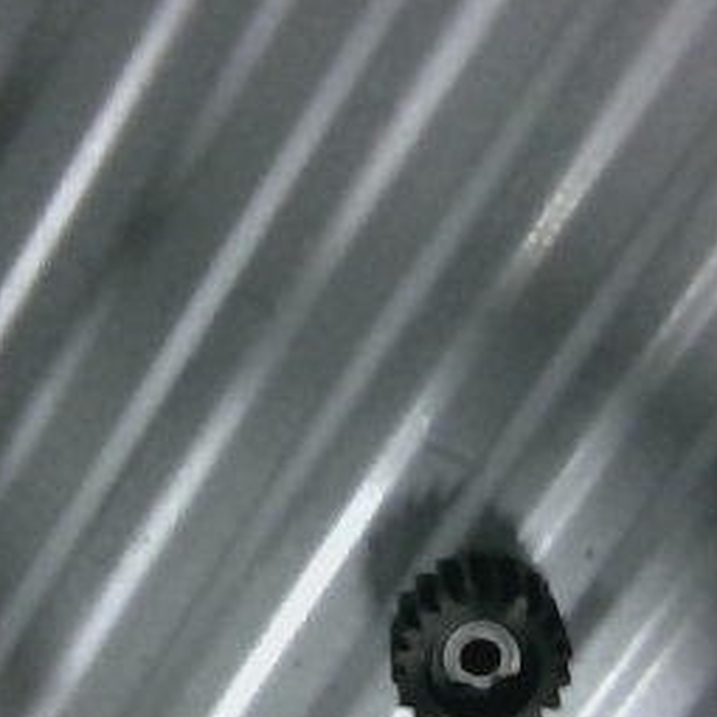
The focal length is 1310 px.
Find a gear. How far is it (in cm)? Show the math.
Location: (479, 645)
Endpoints: (392, 650), (569, 650)
Size in pixels = 569 - 392 = 177 px
Physical size: about 2.1 cm
Distance = focal length * physical size / size in pixels = 1310 * 2.1 / 177 = 15.5 cm
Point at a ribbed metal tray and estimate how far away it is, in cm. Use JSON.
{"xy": [175, 192], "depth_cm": 15.3}
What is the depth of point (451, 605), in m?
0.149
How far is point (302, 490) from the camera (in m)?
0.159
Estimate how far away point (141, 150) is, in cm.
15.2
